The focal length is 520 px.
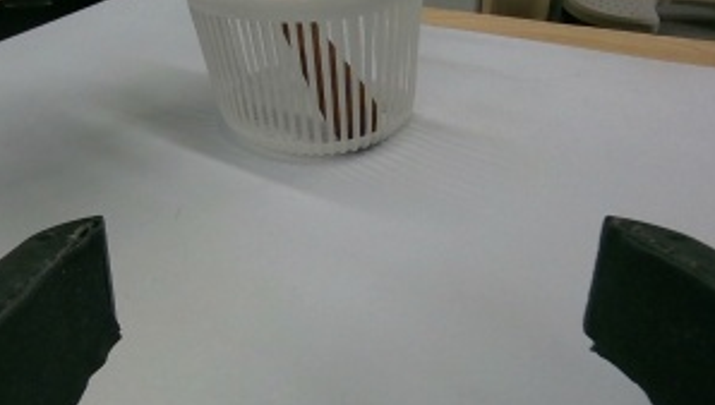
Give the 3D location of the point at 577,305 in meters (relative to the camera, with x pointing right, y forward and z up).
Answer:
(0.084, 0.212, -0.040)

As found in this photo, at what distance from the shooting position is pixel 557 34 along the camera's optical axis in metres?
0.46

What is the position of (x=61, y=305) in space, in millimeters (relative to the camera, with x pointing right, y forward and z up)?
(-42, 69, -15)

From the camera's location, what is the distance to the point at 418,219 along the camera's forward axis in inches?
10.13

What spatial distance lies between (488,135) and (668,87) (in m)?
0.12

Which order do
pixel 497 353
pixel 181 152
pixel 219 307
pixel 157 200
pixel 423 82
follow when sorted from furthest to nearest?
pixel 423 82 > pixel 181 152 > pixel 157 200 > pixel 219 307 > pixel 497 353

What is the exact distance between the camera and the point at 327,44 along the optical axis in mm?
255

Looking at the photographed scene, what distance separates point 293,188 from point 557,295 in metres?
0.14

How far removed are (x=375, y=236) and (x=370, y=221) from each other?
0.01 meters

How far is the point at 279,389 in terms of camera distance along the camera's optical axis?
0.19 metres

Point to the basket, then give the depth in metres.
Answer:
[322,49], 0.256 metres

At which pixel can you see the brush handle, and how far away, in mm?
(334, 80), 271 mm

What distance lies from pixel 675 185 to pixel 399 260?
14.1 centimetres

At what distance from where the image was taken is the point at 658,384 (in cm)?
8.6

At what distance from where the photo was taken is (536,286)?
0.22m

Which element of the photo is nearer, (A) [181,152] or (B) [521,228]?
(B) [521,228]

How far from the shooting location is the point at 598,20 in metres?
1.78

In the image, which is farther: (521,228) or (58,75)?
(58,75)

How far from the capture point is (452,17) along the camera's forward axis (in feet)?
1.62
